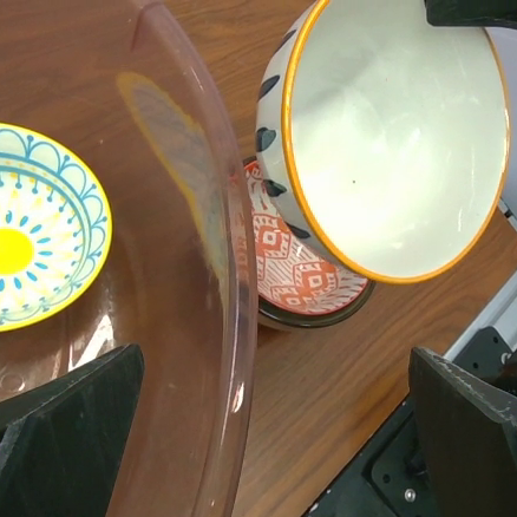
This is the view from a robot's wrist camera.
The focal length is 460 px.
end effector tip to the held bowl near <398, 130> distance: 0.13 m
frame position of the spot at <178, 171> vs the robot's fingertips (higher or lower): higher
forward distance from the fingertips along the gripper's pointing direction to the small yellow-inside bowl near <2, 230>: 0.14 m
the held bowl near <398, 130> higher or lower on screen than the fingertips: higher
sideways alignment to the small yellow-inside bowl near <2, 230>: 0.18 m left
